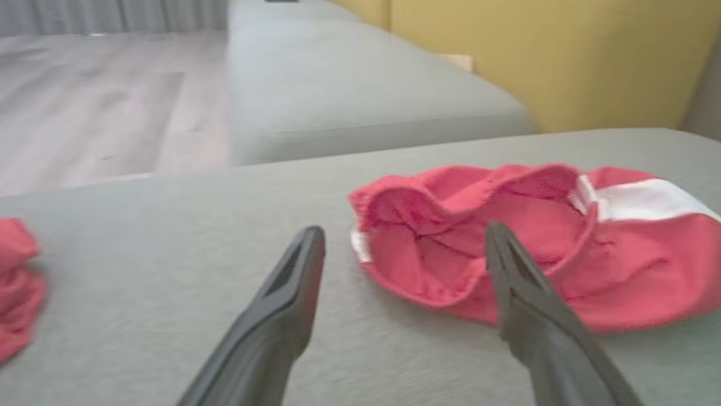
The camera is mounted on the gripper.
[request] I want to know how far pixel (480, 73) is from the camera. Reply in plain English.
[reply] 101.7 centimeters or so.
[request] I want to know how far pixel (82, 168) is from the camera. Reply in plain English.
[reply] About 128.0 centimeters.
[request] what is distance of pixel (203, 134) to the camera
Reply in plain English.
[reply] About 152.3 centimeters from the camera.
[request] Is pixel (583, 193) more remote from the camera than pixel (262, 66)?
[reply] No.
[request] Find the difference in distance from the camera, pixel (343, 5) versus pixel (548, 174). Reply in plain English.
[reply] 200.3 centimeters behind.
